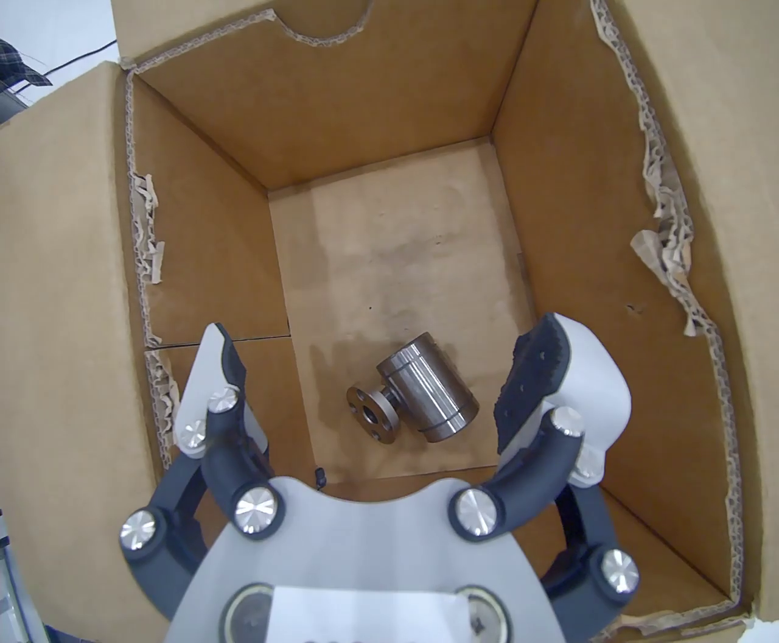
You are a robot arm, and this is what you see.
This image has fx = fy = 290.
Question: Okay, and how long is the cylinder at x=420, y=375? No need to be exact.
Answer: 3 in.

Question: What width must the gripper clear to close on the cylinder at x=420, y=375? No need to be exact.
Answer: Just about 2 in.

